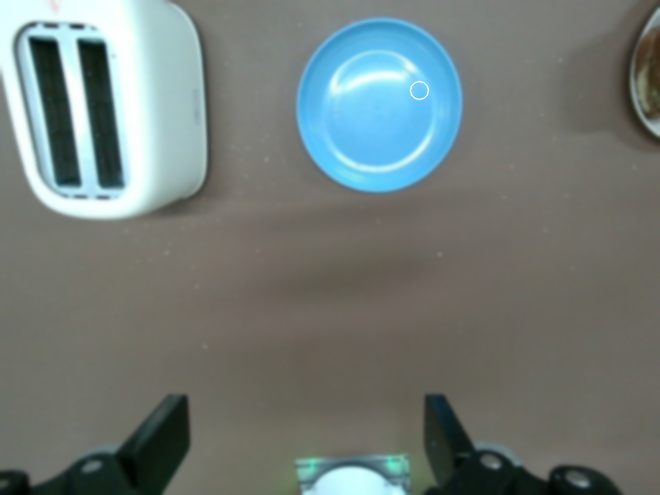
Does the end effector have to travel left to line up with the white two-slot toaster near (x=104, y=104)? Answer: yep
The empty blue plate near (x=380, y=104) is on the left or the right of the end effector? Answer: right
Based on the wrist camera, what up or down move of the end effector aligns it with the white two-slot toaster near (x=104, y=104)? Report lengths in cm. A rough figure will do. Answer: 18 up
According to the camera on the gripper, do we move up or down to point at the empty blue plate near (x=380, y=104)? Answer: up
